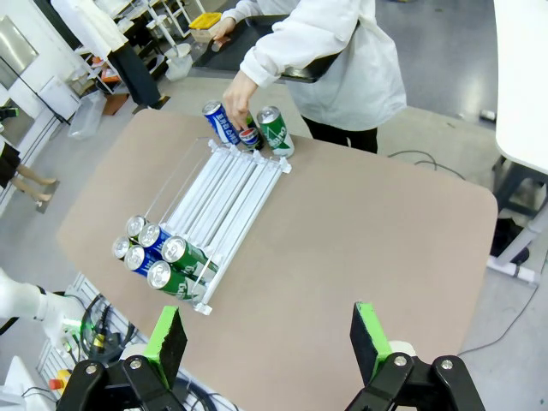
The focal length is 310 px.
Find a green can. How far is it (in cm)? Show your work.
Pixel: (269, 117)
Endpoints: (265, 137), (286, 128)
Span in the image = √((286 - 265)² + (137 - 128)²) = 23 px
True span ≈ 4.9 cm
Distance from the camera = focal length · true span / span in the image = 310 · 4.9 / 23 = 66.0 cm
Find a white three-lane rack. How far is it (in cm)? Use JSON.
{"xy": [223, 184], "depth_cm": 74.7}
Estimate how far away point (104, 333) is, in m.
0.832
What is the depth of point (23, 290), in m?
0.656
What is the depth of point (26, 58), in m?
2.660
